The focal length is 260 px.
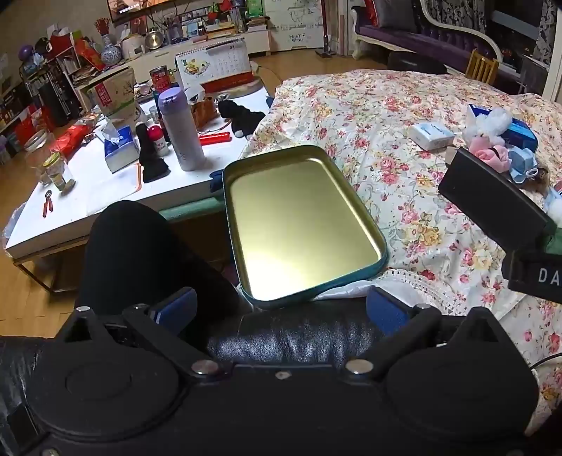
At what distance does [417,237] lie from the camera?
29.6cm

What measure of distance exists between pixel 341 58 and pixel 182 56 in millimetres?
1889

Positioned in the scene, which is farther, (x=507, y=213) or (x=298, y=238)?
(x=298, y=238)

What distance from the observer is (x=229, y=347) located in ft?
0.784

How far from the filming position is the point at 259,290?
331 millimetres

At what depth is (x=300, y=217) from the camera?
40.5cm

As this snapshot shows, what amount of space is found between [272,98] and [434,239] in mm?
656

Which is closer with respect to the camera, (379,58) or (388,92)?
(388,92)

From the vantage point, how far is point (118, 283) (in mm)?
175

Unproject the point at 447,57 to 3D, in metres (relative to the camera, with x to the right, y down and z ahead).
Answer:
(0.994, -1.042, 1.104)

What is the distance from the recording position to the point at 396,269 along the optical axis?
30.5cm

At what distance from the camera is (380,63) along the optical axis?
1.894 metres

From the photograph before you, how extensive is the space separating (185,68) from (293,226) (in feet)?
2.202

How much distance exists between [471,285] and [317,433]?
28.8cm

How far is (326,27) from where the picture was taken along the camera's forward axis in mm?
1850

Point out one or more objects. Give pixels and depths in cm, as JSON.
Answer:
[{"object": "empty gold-lined teal tin tray", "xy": [242, 246], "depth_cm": 38.0}, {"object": "purple flask", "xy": [181, 130], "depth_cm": 46.5}, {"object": "black box", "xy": [492, 196], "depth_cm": 24.6}, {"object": "low white table", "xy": [89, 166], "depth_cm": 62.9}]

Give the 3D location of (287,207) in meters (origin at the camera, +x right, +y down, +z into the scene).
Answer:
(0.007, -0.033, 0.420)

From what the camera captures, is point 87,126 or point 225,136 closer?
point 225,136
